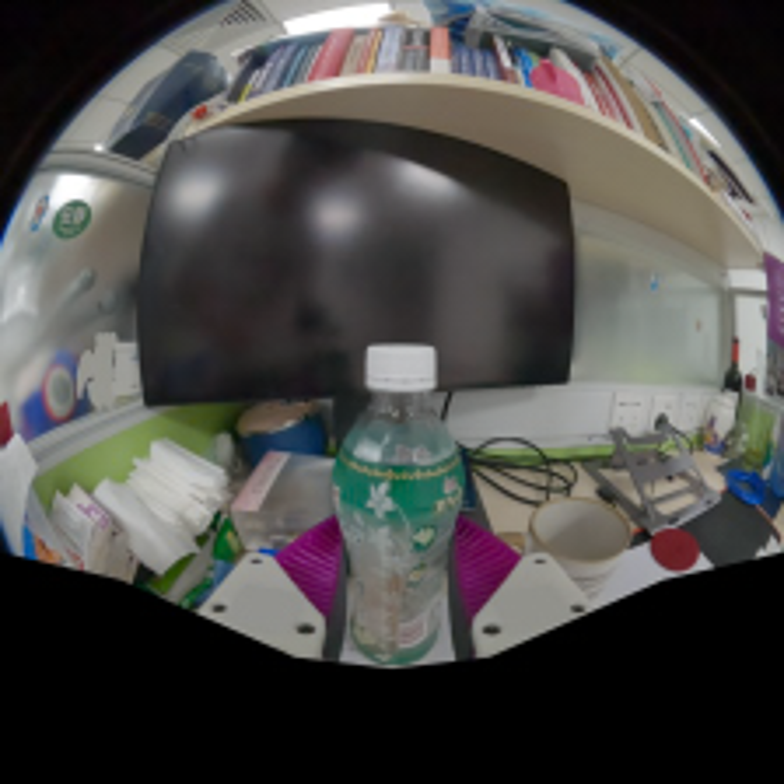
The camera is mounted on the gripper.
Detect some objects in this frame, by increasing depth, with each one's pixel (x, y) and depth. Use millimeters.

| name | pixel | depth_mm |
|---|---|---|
| white cup | [586, 537] | 201 |
| black computer monitor | [274, 253] | 263 |
| blue container | [264, 428] | 375 |
| black cable | [474, 456] | 454 |

